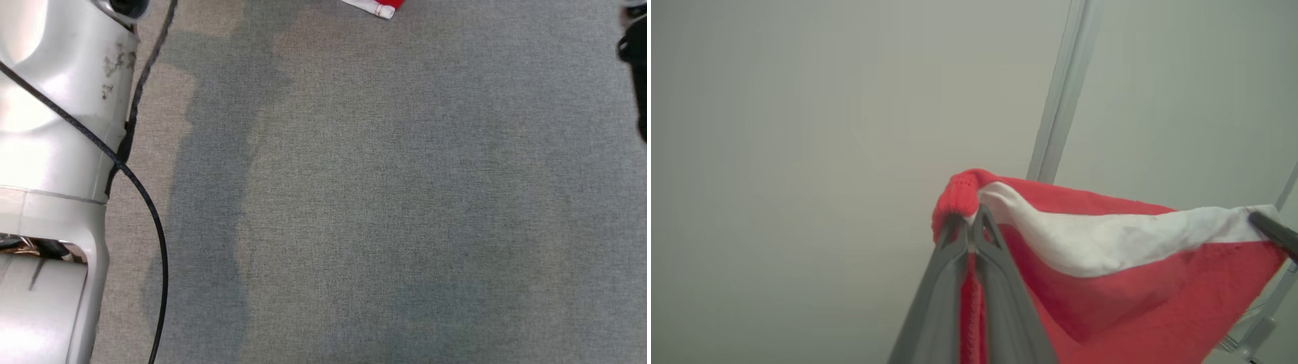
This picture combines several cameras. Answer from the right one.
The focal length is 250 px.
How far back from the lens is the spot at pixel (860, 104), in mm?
346 millimeters

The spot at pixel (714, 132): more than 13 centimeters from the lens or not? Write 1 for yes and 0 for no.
1

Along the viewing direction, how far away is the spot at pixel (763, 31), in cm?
28.2 centimeters

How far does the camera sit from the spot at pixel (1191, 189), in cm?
54.2 centimeters

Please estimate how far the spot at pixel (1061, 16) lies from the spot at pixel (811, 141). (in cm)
41.3 centimeters

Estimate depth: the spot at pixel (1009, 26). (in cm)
36.5 centimeters

